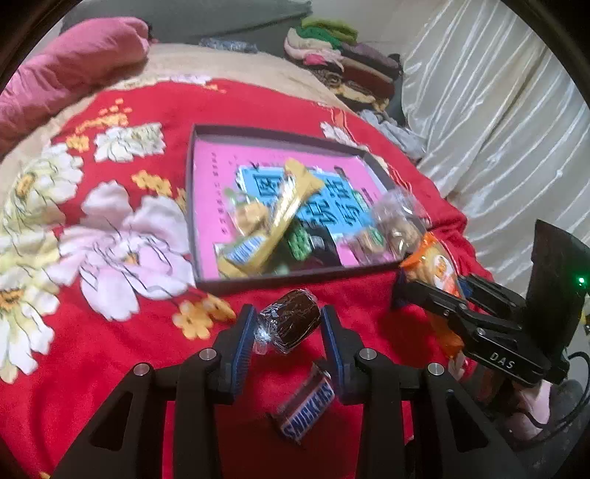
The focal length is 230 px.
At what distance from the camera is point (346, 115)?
1.945 feet

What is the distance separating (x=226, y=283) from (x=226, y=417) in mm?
95

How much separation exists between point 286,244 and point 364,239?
9.6cm

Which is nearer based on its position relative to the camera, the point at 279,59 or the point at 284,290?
the point at 284,290

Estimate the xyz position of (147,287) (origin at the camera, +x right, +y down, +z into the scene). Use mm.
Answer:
(-98, 24, 133)

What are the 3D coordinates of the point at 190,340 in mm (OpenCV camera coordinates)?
(-69, 60, 137)

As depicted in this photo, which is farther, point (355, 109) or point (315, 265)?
point (355, 109)

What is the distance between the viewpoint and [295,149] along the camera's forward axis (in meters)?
0.33

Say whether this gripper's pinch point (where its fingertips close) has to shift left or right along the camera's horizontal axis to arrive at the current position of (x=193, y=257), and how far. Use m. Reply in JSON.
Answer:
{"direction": "left", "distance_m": 0.067}

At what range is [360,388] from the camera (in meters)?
0.07

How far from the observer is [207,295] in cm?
14.7

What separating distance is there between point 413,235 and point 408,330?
119 mm

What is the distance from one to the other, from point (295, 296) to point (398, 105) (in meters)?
2.00

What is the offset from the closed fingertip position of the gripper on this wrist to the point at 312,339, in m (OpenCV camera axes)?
(0.018, 0.037, 0.047)

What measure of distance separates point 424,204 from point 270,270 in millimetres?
351

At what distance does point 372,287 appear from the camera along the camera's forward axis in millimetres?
219

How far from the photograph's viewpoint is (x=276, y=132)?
0.30 metres

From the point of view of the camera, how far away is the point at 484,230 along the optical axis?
1.10m

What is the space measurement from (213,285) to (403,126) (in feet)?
6.36

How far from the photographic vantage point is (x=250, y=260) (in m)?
0.17

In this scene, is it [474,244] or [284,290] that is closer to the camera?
[284,290]

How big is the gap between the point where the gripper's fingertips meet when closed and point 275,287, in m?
0.04

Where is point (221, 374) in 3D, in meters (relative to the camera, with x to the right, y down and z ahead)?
(-0.025, 0.044, 0.070)

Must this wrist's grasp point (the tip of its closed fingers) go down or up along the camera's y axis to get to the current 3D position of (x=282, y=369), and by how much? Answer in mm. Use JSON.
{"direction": "down", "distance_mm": 54}

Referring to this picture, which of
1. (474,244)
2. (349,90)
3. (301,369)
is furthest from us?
(349,90)

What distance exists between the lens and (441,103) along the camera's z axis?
3.722 ft

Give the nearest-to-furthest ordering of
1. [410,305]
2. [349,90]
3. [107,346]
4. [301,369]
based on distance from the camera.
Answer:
[107,346] → [301,369] → [410,305] → [349,90]
